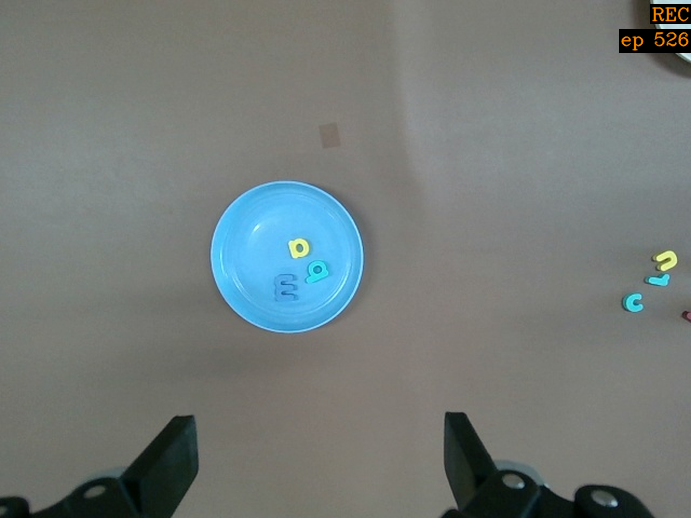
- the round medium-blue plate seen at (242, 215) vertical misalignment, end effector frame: up by 91 millimeters
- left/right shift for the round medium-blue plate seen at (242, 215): left by 129 millimeters
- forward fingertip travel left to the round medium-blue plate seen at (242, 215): 390 millimeters
